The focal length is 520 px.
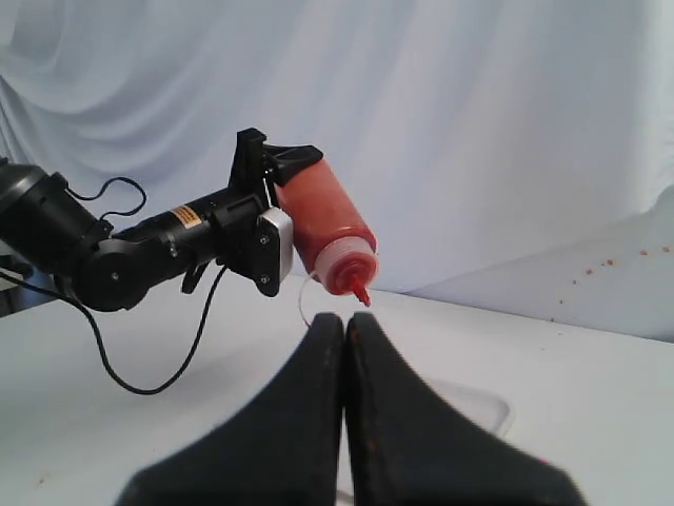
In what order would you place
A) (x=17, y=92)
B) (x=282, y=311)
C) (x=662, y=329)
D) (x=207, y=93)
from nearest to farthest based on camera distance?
(x=662, y=329) < (x=282, y=311) < (x=207, y=93) < (x=17, y=92)

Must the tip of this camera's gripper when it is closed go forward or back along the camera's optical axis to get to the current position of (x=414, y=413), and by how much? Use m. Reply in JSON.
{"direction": "back", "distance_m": 0.046}

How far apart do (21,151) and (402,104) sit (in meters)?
1.442

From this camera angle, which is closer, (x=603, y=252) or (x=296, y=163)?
(x=296, y=163)

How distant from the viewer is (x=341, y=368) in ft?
0.327

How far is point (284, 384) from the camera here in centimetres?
8.3

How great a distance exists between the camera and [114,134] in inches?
51.79

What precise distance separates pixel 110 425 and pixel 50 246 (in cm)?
27.5

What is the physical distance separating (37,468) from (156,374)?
18.2cm

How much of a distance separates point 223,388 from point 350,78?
0.500 metres

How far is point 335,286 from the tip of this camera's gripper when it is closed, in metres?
0.327

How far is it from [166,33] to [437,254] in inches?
28.85

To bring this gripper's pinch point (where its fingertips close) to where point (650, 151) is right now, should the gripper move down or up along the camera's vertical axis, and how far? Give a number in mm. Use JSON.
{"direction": "up", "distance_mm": 125}

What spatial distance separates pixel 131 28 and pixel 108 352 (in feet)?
2.498

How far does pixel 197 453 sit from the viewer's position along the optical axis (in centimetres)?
6.1

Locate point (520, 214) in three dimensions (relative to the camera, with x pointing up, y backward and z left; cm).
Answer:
(2.4, -71.2, -25.2)

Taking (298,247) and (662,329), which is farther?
(662,329)

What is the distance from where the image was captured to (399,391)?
8.2 cm

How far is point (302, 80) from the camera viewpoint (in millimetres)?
888

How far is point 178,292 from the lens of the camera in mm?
976

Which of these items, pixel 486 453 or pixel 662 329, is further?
pixel 662 329

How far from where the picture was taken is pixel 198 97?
1.073m

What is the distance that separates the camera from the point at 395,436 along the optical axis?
0.067m

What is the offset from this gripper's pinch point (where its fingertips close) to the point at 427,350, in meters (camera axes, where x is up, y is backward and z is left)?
(-0.121, -0.561, -0.117)

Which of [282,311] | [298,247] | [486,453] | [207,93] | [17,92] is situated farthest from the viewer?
[17,92]

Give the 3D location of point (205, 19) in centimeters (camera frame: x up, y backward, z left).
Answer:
(40.6, -99.9, 24.9)

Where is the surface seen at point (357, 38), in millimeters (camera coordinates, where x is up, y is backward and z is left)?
(296, -798, -33)
